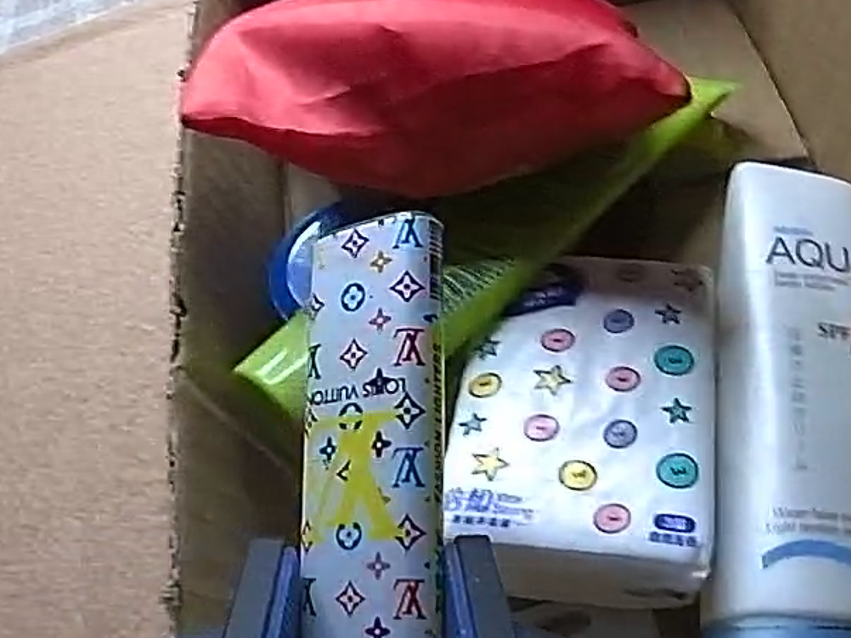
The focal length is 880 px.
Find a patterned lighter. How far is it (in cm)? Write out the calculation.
Position in the image: (373, 319)
Edge pixels: (302, 489), (439, 489)
Span in pixels = 439 - 302 = 137 px
Real span ~ 1.8 cm
Distance from the camera = focal length * real span / span in pixels = 880 * 1.8 / 137 = 11.6 cm
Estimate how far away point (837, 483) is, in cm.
15.0
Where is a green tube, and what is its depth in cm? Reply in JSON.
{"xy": [505, 230], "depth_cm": 19.2}
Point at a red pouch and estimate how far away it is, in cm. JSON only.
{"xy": [412, 83], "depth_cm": 17.1}
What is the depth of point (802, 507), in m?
0.149
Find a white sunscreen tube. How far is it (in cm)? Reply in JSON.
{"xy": [803, 611], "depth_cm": 14.0}
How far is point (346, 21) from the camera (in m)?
0.177
